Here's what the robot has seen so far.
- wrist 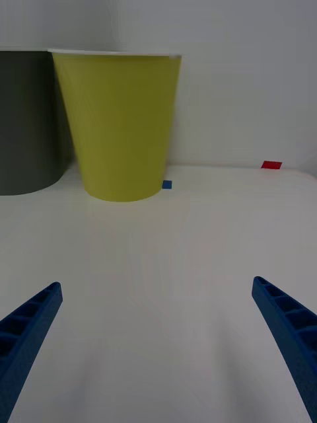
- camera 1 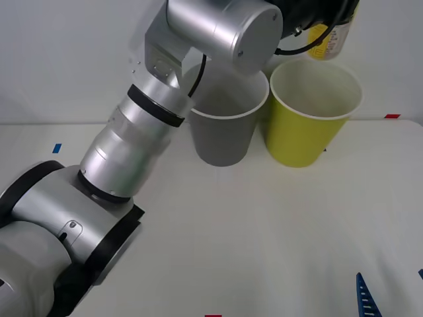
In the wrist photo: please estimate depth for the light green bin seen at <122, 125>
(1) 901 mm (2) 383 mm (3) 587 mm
(2) 383 mm
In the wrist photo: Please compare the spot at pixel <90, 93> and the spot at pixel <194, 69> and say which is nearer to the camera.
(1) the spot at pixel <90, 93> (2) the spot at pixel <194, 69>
(1) the spot at pixel <90, 93>
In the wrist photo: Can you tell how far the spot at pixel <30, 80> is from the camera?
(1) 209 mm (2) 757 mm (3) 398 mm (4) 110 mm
(3) 398 mm
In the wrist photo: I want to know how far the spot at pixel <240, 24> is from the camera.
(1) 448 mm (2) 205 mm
(1) 448 mm
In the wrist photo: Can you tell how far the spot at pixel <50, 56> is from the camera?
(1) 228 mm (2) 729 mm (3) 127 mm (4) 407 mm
(4) 407 mm
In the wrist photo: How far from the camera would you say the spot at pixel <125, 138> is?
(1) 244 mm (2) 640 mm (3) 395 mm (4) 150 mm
(3) 395 mm
